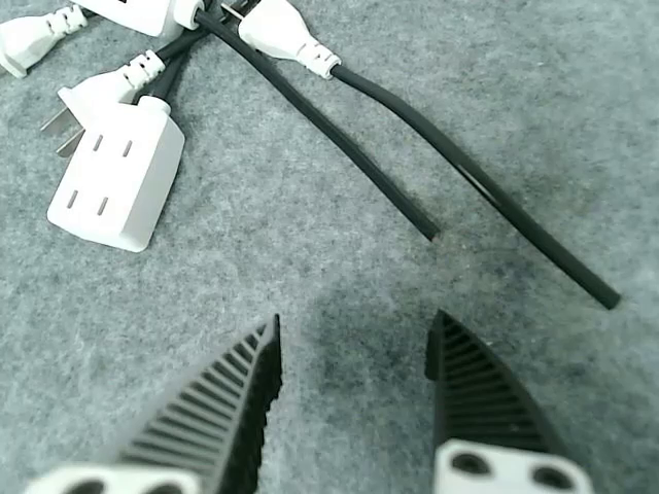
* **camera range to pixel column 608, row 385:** 5.3 inches
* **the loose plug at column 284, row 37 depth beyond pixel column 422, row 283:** 1.0 inches
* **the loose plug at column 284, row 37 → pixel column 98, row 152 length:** 3.1 inches
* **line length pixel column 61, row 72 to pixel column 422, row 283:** 6.8 inches
